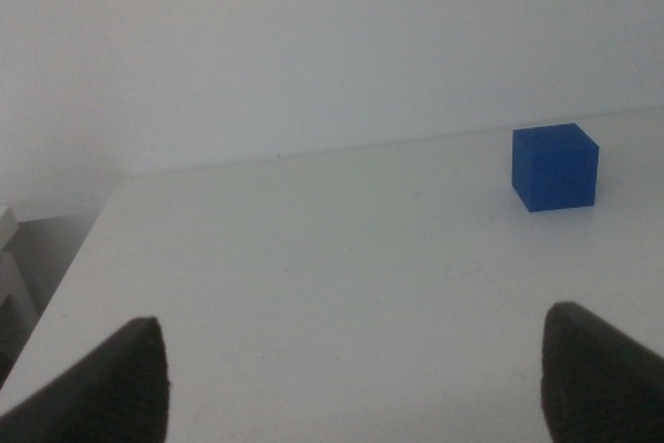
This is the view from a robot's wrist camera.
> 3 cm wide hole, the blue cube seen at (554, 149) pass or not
no
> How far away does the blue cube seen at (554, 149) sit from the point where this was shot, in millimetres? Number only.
474
